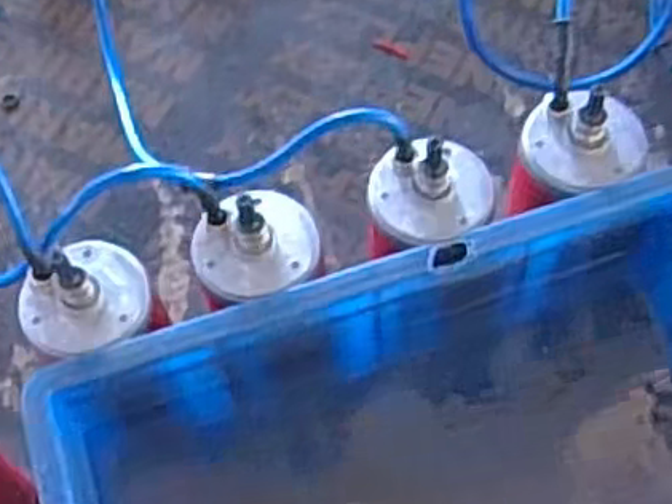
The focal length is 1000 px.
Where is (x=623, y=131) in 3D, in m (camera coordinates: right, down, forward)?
(0.171, -0.071, 0.593)

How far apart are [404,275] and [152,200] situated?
26.7 centimetres

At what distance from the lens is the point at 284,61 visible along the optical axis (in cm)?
80.7

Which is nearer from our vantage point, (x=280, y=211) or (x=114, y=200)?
(x=280, y=211)

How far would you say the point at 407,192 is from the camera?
58.2 centimetres

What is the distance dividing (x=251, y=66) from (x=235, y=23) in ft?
0.149

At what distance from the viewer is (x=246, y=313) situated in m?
0.552

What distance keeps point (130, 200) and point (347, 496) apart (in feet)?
0.892

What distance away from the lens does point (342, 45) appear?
0.814m

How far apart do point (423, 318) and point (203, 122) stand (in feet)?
0.896

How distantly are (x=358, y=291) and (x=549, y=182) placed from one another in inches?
5.25

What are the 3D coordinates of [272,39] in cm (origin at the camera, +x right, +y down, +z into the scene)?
(-5.1, -17.0, 81.5)

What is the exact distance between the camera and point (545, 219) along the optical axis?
57.1cm

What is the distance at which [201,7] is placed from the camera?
833 millimetres

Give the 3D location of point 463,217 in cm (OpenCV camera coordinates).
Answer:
(7.4, -2.0, 57.6)

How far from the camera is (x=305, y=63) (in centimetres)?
80.7

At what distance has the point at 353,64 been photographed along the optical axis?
0.804 m

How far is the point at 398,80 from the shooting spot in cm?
79.6

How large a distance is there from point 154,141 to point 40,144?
90 mm
